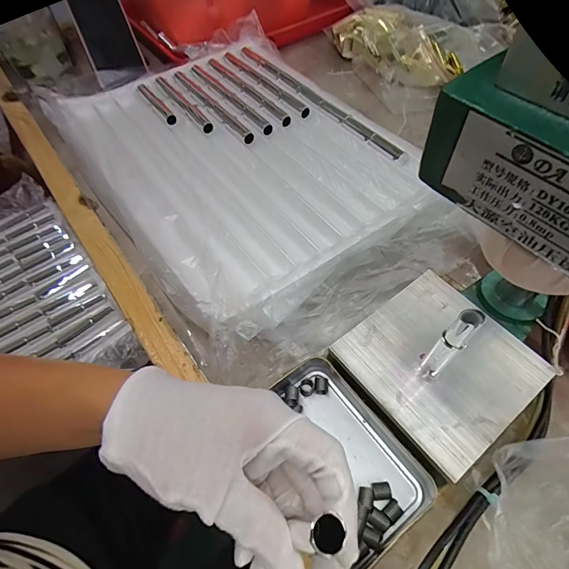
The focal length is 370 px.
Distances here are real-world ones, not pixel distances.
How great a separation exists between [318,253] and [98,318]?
0.353 m

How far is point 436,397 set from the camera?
270 mm

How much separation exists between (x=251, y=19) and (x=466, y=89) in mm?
612

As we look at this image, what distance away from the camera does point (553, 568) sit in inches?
9.52

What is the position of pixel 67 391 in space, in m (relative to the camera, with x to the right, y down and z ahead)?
(-0.128, 0.063, 0.221)

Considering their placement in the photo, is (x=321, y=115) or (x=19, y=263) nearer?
(x=321, y=115)

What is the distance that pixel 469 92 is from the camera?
113mm

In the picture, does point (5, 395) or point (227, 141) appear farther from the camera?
point (227, 141)

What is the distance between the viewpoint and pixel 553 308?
301 mm

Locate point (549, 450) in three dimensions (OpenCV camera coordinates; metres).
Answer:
(0.188, 0.118, 0.264)

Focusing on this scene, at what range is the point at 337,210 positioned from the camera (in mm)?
393

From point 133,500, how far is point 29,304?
0.309 meters

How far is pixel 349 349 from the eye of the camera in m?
0.291

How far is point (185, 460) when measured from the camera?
6.77 inches

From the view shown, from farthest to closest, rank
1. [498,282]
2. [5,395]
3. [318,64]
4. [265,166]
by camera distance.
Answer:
[318,64], [265,166], [498,282], [5,395]

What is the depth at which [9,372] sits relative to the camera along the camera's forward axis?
24.4cm

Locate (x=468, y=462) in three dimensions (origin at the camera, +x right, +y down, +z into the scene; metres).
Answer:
(0.122, 0.118, 0.246)

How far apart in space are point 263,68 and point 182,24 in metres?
0.133

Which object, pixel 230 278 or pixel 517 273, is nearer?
pixel 517 273

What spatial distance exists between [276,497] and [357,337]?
0.135m

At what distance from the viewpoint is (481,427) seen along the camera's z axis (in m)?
0.258

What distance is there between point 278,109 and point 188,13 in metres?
0.223

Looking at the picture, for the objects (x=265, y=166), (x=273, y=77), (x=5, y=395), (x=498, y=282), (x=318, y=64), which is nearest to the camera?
(x=5, y=395)
